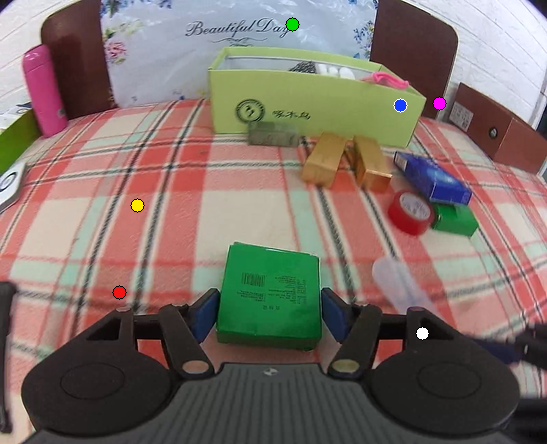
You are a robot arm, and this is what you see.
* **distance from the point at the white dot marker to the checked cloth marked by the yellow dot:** 0.24m.
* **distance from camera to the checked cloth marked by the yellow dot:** 0.22m.
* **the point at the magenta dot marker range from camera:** 0.42m.
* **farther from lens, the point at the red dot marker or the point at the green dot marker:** The point at the green dot marker.
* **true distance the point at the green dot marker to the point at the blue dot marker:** 0.23m.
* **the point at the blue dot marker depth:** 0.27m.
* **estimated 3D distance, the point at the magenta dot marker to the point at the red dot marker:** 0.65m.
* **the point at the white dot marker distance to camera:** 0.08m.
